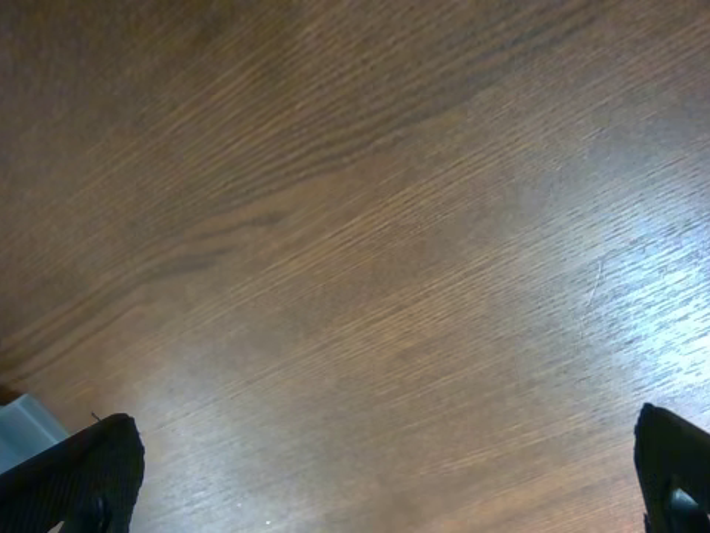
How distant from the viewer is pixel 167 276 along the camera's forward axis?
0.27 meters

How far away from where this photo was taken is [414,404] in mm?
284

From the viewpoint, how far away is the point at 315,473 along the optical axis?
0.31 metres

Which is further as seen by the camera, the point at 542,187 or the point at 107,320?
the point at 107,320

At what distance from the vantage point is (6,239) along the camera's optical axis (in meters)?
0.28

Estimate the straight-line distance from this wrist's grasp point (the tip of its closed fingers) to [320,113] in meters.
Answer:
0.17

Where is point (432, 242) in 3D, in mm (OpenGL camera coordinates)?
(40, 12, -245)

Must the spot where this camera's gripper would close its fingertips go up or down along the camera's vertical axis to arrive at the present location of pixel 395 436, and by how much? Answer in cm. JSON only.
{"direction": "down", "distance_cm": 7.0}

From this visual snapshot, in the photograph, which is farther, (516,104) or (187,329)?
(187,329)

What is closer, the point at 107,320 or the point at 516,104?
the point at 516,104

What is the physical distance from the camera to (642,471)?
9.0cm

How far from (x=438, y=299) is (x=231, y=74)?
153 mm

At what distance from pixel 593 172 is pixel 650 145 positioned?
0.03 metres

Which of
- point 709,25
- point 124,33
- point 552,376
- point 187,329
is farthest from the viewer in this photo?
point 187,329

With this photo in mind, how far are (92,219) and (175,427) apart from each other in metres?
0.14

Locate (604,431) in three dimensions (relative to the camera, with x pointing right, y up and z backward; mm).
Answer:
(145, -96, -274)

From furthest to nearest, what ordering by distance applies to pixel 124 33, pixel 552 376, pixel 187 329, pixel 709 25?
pixel 187 329 > pixel 552 376 > pixel 124 33 > pixel 709 25

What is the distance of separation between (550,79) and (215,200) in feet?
0.57

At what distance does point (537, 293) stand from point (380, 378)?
0.10 m

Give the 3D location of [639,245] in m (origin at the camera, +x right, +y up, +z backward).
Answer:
(0.141, 0.011, -0.232)

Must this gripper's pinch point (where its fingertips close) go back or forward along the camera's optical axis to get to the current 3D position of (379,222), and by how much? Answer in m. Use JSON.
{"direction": "forward", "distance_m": 0.151}

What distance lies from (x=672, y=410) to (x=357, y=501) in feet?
0.66

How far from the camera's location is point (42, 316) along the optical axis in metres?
0.30

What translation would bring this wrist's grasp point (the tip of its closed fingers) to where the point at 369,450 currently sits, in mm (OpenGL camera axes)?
(7, -81, -207)

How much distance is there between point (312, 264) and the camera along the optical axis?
0.850ft

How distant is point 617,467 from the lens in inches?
11.09

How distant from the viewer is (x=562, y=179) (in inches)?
8.87
